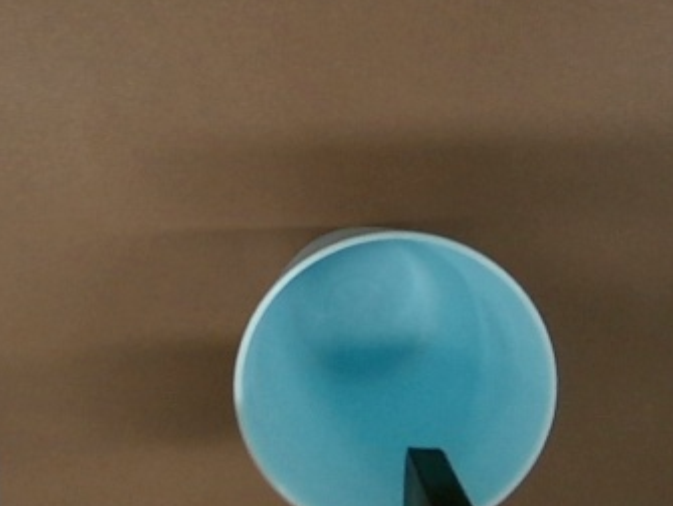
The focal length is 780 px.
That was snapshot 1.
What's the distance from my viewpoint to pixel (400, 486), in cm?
22.0

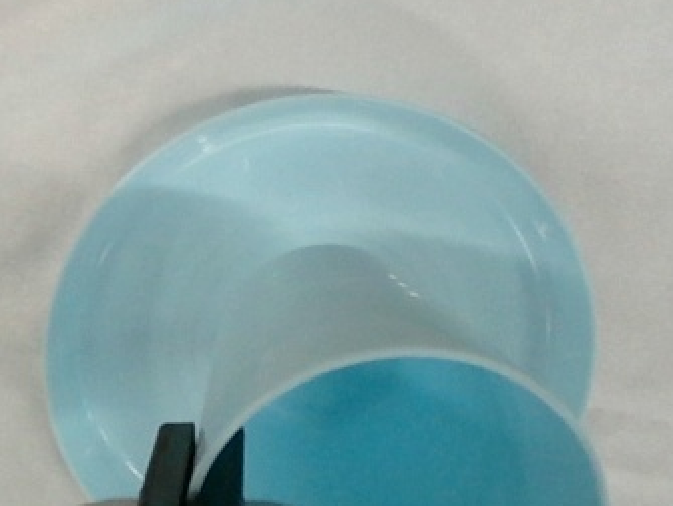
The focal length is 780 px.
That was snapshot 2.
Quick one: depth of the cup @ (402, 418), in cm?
23.8

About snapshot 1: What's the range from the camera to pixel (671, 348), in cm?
28.3

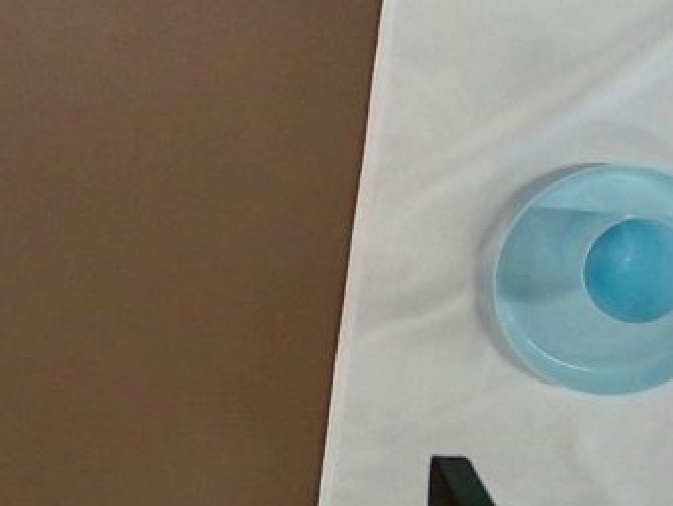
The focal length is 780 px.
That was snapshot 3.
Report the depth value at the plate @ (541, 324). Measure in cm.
64.6

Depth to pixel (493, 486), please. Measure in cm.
68.3

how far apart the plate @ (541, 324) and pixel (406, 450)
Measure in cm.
15.3

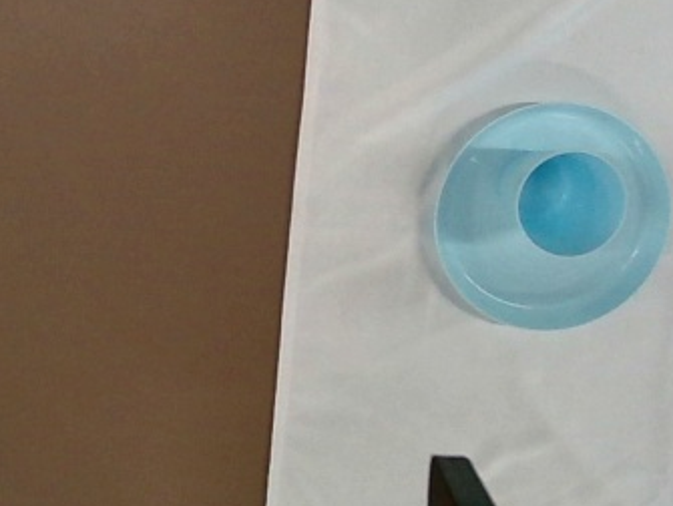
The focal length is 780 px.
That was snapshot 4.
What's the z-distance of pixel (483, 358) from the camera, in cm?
67.7

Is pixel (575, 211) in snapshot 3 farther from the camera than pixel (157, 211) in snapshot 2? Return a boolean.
true

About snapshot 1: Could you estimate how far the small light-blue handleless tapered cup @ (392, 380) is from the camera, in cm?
26.9

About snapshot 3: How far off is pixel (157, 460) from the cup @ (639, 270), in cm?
42.3

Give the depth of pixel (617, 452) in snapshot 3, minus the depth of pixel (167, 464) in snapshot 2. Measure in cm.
53.6

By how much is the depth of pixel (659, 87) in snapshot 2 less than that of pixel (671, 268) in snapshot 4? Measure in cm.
39.6

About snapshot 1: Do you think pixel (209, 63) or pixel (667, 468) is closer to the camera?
pixel (209, 63)

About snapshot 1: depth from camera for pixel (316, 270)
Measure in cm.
26.6

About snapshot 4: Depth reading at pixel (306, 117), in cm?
61.3

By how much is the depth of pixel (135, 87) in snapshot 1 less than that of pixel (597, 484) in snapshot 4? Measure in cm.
46.5

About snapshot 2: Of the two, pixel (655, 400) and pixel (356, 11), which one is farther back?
pixel (655, 400)

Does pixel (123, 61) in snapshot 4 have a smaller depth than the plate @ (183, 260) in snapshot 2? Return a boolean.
false

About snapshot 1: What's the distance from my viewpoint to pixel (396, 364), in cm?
27.2

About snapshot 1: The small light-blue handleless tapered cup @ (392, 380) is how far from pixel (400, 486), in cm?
5.3

